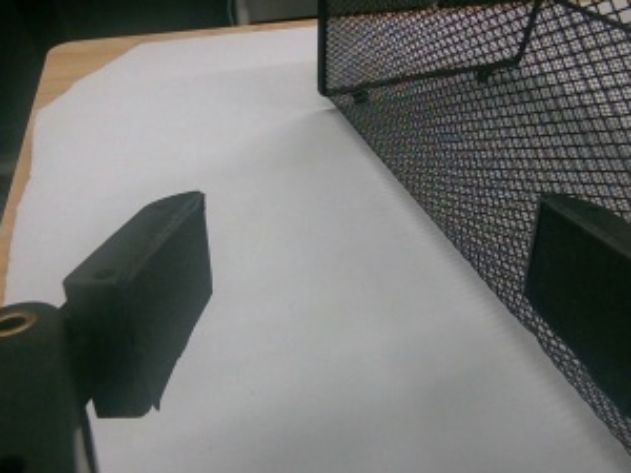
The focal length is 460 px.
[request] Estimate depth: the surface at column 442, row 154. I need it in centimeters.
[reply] The range from the camera to the surface at column 442, row 154 is 27.2 centimetres.
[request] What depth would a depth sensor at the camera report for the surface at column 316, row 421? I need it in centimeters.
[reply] Along the camera's viewing axis, the surface at column 316, row 421 is 15.6 centimetres out.
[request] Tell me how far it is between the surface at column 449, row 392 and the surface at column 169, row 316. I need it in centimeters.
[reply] The estimated distance from the surface at column 169, row 316 to the surface at column 449, row 392 is 11.4 centimetres.
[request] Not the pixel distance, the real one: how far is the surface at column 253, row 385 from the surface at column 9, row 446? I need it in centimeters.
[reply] Straight-line distance, the surface at column 253, row 385 to the surface at column 9, row 446: 11.9 centimetres.
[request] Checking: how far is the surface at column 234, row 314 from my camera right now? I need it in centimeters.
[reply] The distance from the camera to the surface at column 234, row 314 is 18.9 centimetres.
